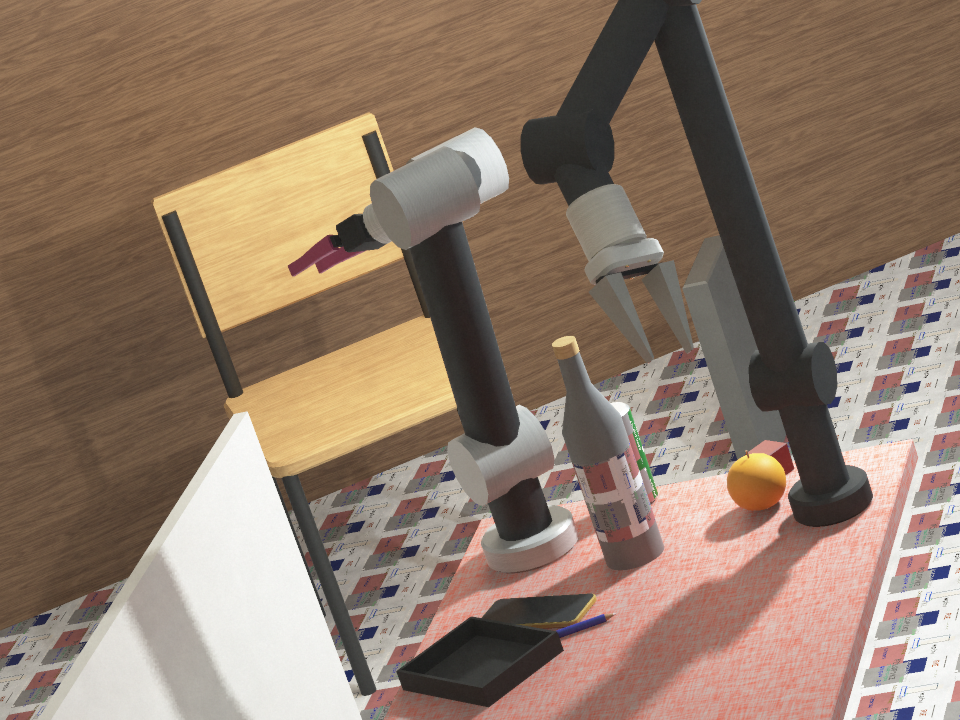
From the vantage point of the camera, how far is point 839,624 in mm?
4475

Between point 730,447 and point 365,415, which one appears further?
point 730,447

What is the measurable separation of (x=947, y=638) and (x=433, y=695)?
1747mm

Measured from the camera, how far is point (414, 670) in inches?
184.43

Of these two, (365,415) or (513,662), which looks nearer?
(513,662)

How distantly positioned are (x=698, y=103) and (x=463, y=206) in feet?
1.124

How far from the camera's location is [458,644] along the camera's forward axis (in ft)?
15.518

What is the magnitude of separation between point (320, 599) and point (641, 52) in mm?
2712

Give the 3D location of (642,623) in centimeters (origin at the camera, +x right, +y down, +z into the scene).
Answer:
(19.5, 31.7, 464.1)

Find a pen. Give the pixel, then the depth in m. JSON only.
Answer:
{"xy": [584, 625], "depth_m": 4.670}

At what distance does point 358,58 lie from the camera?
7315 millimetres

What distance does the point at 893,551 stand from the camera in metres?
6.535

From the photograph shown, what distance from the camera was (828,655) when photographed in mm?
4413

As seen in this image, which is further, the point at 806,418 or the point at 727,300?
the point at 727,300

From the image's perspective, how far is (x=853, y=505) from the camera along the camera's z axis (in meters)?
4.717

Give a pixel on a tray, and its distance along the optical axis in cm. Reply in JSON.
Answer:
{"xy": [480, 661], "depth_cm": 467.8}

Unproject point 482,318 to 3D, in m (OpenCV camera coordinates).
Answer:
(0.003, -0.051, 4.769)

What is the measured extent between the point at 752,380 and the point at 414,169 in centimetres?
48.3

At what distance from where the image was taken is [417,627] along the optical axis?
22.499 ft
